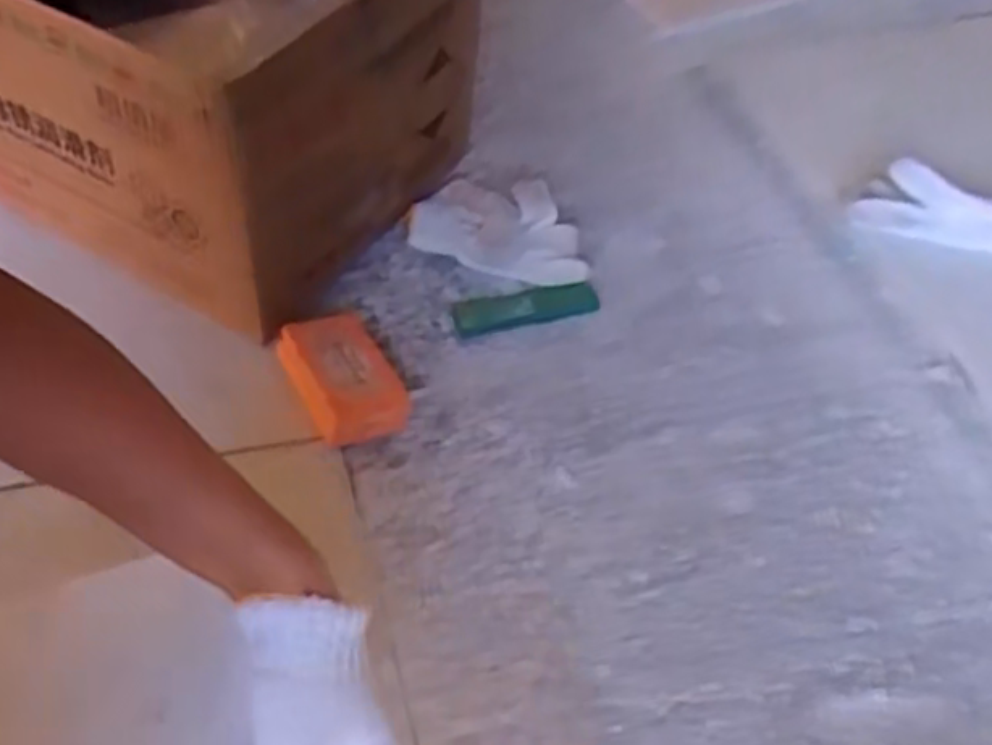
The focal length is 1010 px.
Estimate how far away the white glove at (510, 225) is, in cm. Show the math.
Edge pixels: (408, 232), (578, 232)
Physical size ~ 13.9 cm
Size in the image = 578 - 408 = 170 px
Distance from the camera = focal length * physical size / size in the image = 1010 * 13.9 / 170 = 82.6 cm
